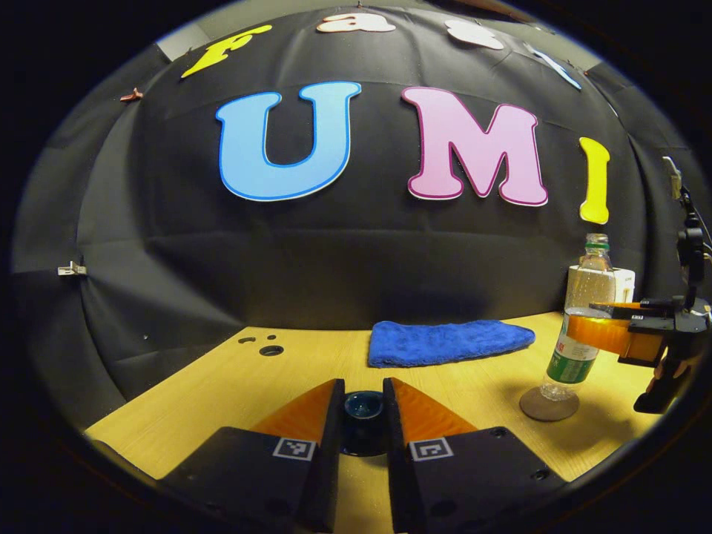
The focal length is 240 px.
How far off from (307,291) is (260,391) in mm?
271

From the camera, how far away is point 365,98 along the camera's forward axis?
374 millimetres

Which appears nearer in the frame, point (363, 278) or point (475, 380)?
point (475, 380)

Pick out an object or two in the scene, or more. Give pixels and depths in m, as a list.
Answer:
- lid (363, 409): 0.114 m

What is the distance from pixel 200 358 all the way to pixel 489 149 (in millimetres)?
801

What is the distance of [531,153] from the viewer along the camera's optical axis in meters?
0.366

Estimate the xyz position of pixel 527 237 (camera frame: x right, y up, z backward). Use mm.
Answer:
(398, 79, -437)

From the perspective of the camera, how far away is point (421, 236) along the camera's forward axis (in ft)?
1.500

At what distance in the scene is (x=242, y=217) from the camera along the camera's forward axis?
0.451 meters

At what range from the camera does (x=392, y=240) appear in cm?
46.3

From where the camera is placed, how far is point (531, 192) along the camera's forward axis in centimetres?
39.5

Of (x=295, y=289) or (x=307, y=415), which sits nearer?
(x=307, y=415)

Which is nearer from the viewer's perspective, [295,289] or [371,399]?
[371,399]

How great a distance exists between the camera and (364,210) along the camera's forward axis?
1.461ft

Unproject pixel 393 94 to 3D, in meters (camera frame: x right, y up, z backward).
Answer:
(0.078, 0.418, -0.367)

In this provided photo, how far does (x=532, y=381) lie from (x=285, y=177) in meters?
0.608

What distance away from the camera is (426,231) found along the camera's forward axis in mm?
453

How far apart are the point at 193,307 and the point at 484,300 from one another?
0.755 meters
